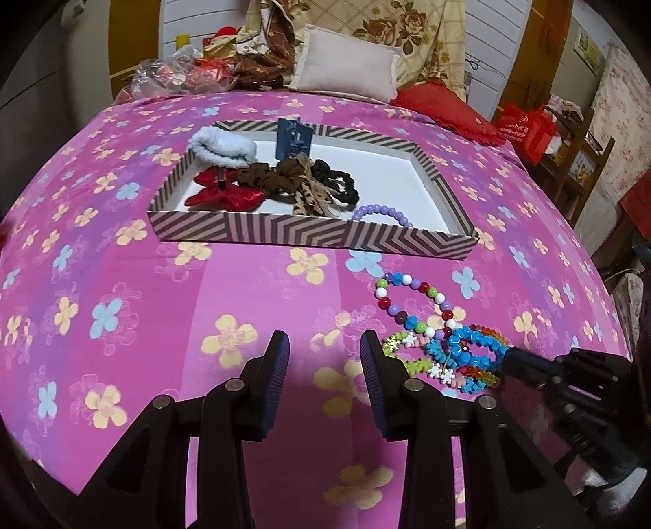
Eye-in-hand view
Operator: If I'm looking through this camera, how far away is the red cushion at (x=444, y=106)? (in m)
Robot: 0.633 m
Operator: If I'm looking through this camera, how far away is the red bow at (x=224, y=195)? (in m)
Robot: 0.225 m
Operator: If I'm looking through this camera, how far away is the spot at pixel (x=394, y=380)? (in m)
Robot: 0.080 m
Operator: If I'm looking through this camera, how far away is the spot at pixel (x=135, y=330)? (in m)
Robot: 0.152 m
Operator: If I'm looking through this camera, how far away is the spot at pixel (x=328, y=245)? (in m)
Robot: 0.227 m
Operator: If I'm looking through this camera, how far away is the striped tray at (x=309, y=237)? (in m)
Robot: 0.216 m
